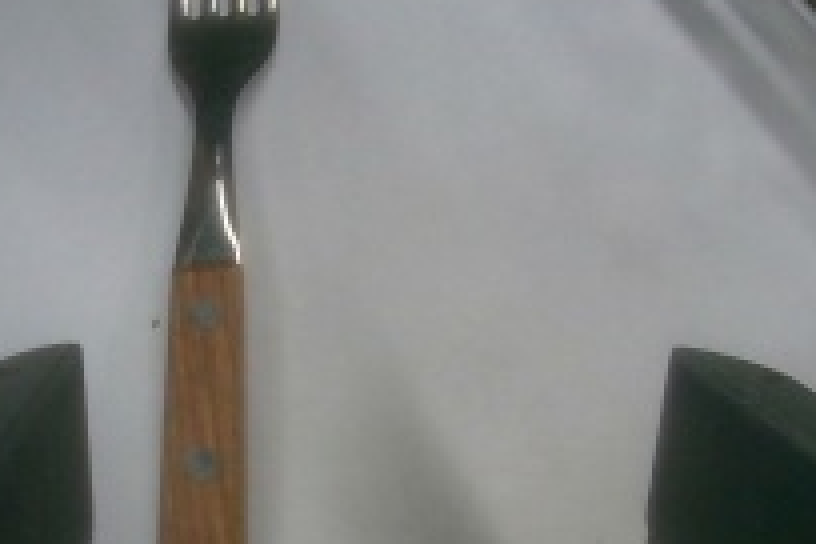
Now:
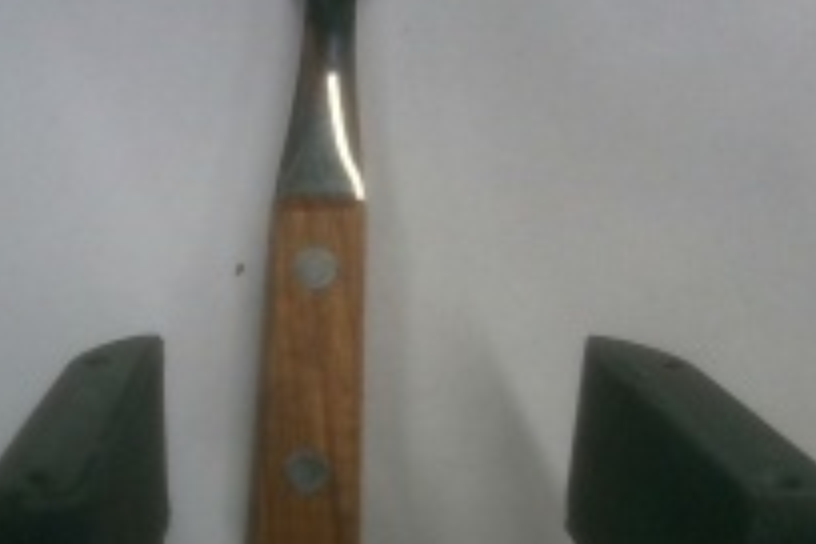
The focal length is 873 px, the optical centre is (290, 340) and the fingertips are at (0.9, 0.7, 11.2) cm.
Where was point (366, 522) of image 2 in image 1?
[253, 502]
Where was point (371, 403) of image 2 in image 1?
[258, 417]
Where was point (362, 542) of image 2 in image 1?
[249, 517]
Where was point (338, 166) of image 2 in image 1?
[221, 238]
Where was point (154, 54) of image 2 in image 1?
[84, 166]
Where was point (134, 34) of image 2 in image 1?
[69, 152]
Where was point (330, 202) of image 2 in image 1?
[213, 264]
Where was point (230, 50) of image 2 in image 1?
[141, 160]
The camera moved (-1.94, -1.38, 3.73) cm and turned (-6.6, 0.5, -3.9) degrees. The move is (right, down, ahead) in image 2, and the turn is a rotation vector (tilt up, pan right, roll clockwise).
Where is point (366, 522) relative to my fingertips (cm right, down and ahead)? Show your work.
Match in image 1: (253, 502)
Lens distortion: small
With the camera's turn undone = (253, 502) rotated by (6.6, -0.5, 3.9) degrees = (239, 397)
Parallax in x = 239 - 366 = -127 px
Pixels from centre = 239 - 290 = -51 px
Depth = (focal length · move right - pixels from centre · move ahead) / parallax = (873 · (-1.94) - (-51) · 3.73) / (-127) = (-1693.62 - (-190.23)) / (-127) = -1503.39 / (-127) = 11.8 cm
Right of the camera = (x - centre x) · depth / focal length = (366 - 290) · 11.8 / 873 = 1.0 cm
Down from the camera = (y - centre y) · depth / focal length = (522 - 340) · 11.8 / 873 = 2.5 cm
Offset = (right, down, depth) - fingertips = (1.0, 2.5, 11.8) - (0.9, 0.7, 11.2) = (0.1, 1.8, 0.6) cm
Between the fingers? no
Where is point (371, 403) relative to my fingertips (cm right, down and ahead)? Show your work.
Match in image 1: (258, 417)
Lens distortion: small
With the camera's turn undone = (258, 417) rotated by (6.6, -0.5, 3.9) degrees = (249, 314)
Parallax in x = 249 - 371 = -122 px
Pixels from centre = 249 - 290 = -41 px
Depth = (focal length · move right - pixels from centre · move ahead) / parallax = (873 · (-1.94) - (-41) · 3.73) / (-122) = (-1693.62 - (-152.93)) / (-122) = -1540.69 / (-122) = 12.6 cm
Right of the camera = (x - centre x) · depth / focal length = (371 - 290) · 12.6 / 873 = 1.2 cm
Down from the camera = (y - centre y) · depth / focal length = (403 - 340) · 12.6 / 873 = 0.9 cm
Offset = (right, down, depth) - fingertips = (1.2, 0.9, 12.6) - (0.9, 0.7, 11.2) = (0.3, 0.2, 1.4) cm
Between the fingers? maybe
